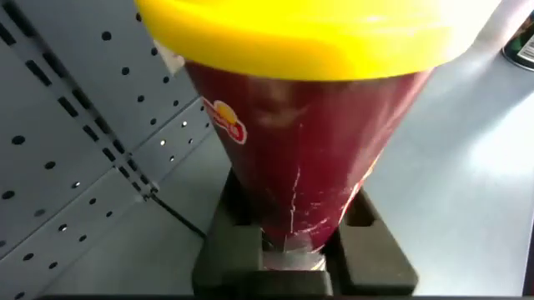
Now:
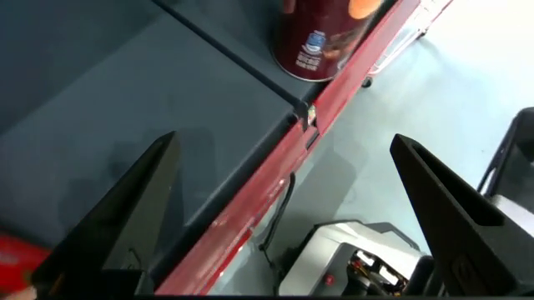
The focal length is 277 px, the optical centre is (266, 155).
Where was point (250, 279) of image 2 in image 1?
out of view
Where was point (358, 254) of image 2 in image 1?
out of view
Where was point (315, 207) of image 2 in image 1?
out of view
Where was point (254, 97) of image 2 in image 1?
out of view
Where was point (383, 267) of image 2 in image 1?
out of view
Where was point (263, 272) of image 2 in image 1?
out of view
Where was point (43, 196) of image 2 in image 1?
out of view
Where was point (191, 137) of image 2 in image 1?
out of view
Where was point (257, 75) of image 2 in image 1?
out of view
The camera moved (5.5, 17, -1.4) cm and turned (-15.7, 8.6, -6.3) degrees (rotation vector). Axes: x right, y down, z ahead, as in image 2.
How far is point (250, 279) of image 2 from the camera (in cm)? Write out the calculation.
Match in image 1: out of view, so can't triangulate
Depth by eye ≈ 98.1 cm
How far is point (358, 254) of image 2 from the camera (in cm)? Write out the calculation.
Match in image 1: out of view, so can't triangulate
Depth by eye ≈ 95.4 cm
